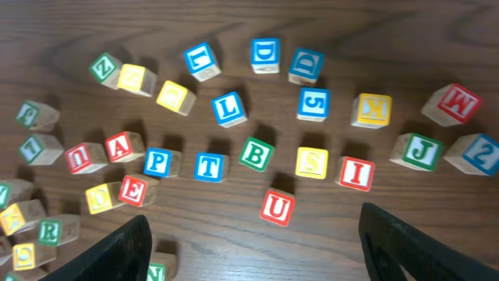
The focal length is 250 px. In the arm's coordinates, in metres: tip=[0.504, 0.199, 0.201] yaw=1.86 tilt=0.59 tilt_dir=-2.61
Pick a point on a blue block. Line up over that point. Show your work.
Blue block: pixel (208, 168)
Spot straight below the gripper: (274, 196)
Gap right in the picture ~ -0.072 m
Gap up in the picture ~ 0.029 m
Picture right, in the arm's axes = (cos(yaw), sin(yaw)) = (cos(1.86), sin(1.86)) = (-0.285, 0.958)
Picture up, in the arm's axes = (-sin(yaw), cos(yaw)) = (-0.958, -0.285)
Move = gap right * picture right + gap up * picture up = -0.072 * (-0.285, 0.958) + 0.029 * (-0.958, -0.285) = (-0.007, -0.077) m
New position = tip + move = (0.504, 0.199) + (-0.007, -0.077) = (0.497, 0.122) m
Length of the move = sqrt((-0.007)**2 + (-0.077)**2) = 0.077 m
Lined up already (within 0.02 m)? 0.077 >= 0.02, so no
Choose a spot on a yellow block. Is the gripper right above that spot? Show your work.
Yellow block: pixel (313, 156)
Spot straight below the gripper: (274, 196)
Gap right in the picture ~ 0.040 m
Gap up in the picture ~ 0.041 m
Picture right, in the arm's axes = (cos(yaw), sin(yaw)) = (cos(1.86), sin(1.86)) = (-0.285, 0.958)
Picture up, in the arm's axes = (-sin(yaw), cos(yaw)) = (-0.958, -0.285)
Move = gap right * picture right + gap up * picture up = 0.040 * (-0.285, 0.958) + 0.041 * (-0.958, -0.285) = (-0.051, 0.027) m
New position = tip + move = (0.504, 0.199) + (-0.051, 0.027) = (0.453, 0.226) m
Length of the move = sqrt((-0.051)**2 + 0.027**2) = 0.058 m
Lined up (within 0.02 m)? 0.058 >= 0.02, so no
